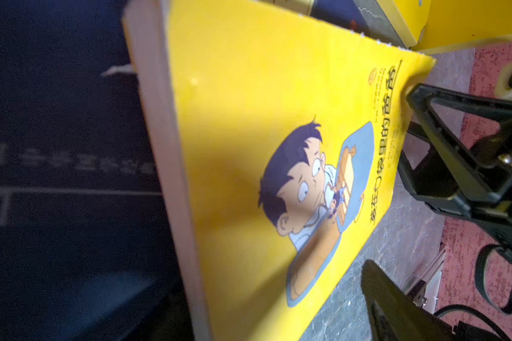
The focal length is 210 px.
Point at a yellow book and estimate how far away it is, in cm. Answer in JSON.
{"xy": [296, 133], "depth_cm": 8.5}
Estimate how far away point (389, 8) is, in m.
0.192
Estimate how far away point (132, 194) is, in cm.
7.2
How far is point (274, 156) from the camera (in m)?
0.080
